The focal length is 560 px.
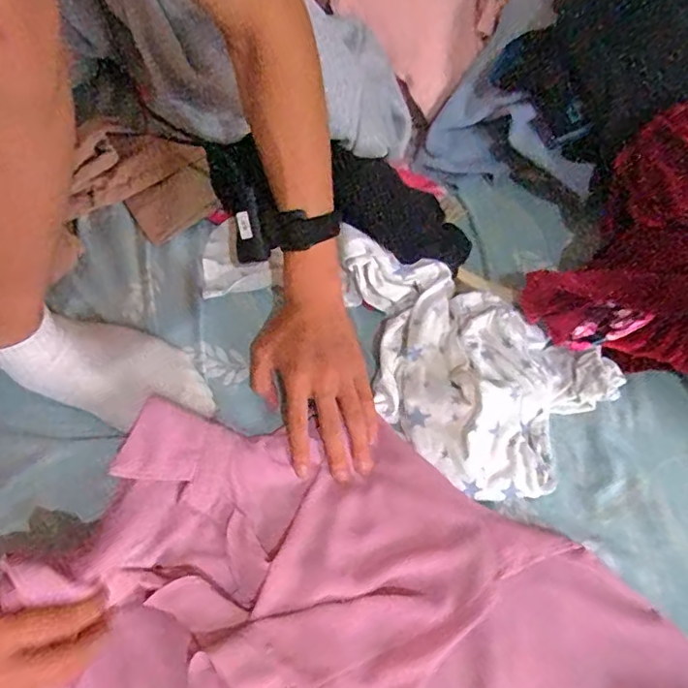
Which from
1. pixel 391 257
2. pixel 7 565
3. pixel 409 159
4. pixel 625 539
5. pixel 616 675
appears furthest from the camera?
pixel 409 159

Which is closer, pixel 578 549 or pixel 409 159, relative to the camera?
pixel 578 549

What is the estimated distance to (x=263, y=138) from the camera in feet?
1.525

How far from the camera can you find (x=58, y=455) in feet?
1.665

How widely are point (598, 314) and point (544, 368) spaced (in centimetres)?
7.4

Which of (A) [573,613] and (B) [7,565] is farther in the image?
(A) [573,613]

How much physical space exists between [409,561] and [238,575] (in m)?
0.142

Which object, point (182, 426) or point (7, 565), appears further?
point (182, 426)

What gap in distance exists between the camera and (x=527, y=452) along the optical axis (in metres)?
0.524

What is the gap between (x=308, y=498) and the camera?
49.9 centimetres

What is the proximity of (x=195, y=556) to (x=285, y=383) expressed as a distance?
16.6 centimetres

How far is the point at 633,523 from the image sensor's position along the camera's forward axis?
0.513 metres

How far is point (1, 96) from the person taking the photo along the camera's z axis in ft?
0.765

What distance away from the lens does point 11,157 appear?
0.272m

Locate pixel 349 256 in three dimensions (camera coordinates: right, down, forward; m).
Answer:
(0.006, -0.091, 0.584)

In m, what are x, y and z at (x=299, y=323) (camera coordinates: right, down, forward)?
(-0.041, -0.019, 0.519)

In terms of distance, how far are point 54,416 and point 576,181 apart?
2.022 feet

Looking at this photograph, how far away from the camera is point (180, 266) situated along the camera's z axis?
620mm

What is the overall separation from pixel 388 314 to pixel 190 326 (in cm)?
21.0

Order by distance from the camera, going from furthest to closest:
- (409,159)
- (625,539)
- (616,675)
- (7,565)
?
(409,159) → (625,539) → (616,675) → (7,565)

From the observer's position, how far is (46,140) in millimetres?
280

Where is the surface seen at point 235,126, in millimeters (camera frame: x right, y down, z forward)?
(-123, -248, 641)

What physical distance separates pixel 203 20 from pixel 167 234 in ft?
0.774
